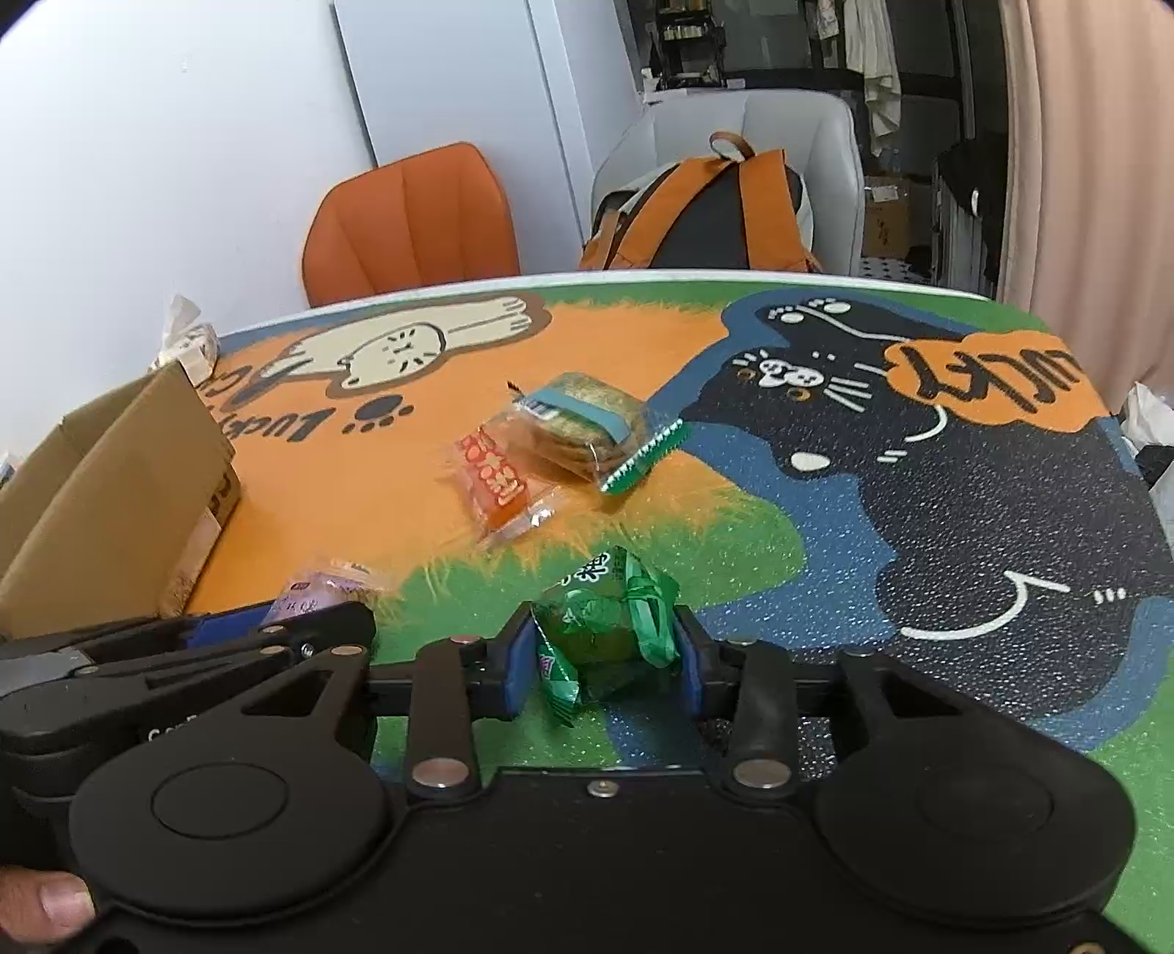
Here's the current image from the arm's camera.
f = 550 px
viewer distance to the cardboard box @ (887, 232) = 2.222m
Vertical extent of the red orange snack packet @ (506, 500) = 0.025m
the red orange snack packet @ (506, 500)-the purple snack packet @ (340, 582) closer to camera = The purple snack packet
